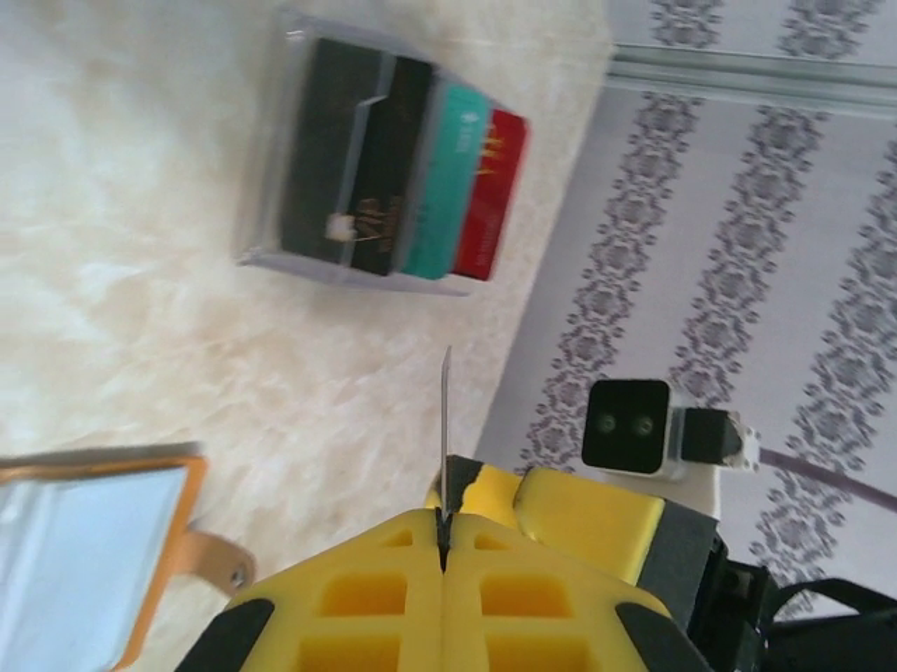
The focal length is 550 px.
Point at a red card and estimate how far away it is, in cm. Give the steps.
Pixel: (502, 147)
Opposite edges: (471, 276), (512, 114)
Apparent span = √((512 − 471)² + (276 − 114)²) = 167 px
True span ≈ 8.5 cm
Distance from the camera = focal length × true span ÷ apparent span = 550 × 8.5 ÷ 167 = 28.0 cm
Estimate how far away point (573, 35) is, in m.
0.517
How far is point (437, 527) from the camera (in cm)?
8.3
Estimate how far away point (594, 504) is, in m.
0.152
